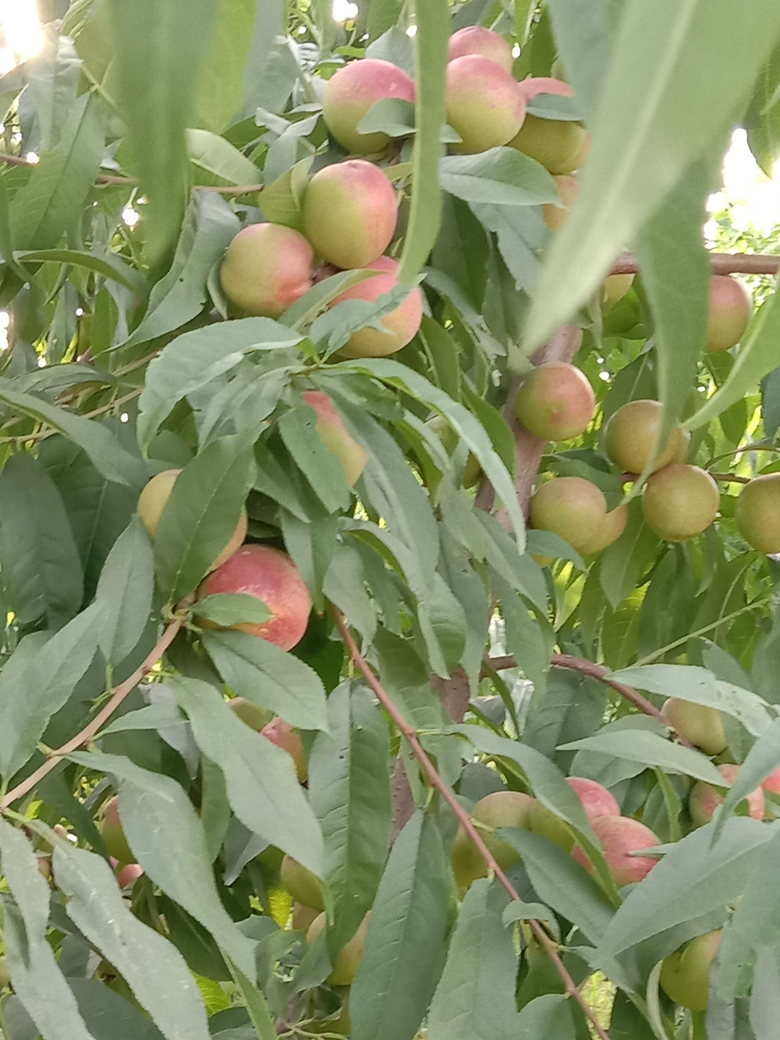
Query: What margin of depth does the thin twig at (601, 678) have over the narrow lance-shaped leaf at (353, 804)?
Result: Approximately 148 mm
Query: I want to know how far pixel (92, 133) is from the camera.
Result: Approximately 595 mm
Query: Estimate the camera's range to the small green fruit at (680, 501).
Result: Approximately 828 mm
Query: Is the camera closer to pixel (16, 739) than to pixel (384, 2)?
Result: Yes
Query: Tell me how far into the scene pixel (212, 725) sits, measured from the camera.
Result: Approximately 504 mm
Query: Compute the norm of the vector from the narrow lance-shaped leaf at (353, 804) to the small green fruit at (680, 501).
Result: Approximately 338 mm
